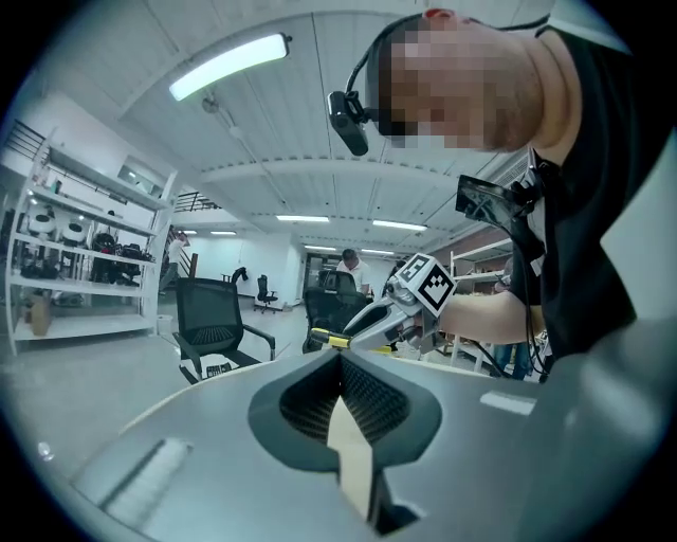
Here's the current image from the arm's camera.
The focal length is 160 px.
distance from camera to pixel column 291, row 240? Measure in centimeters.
458

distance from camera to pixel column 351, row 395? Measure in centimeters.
9

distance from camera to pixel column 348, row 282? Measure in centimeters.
125

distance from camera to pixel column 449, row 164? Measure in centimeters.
189

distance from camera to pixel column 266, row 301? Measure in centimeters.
422

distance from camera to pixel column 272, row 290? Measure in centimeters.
435

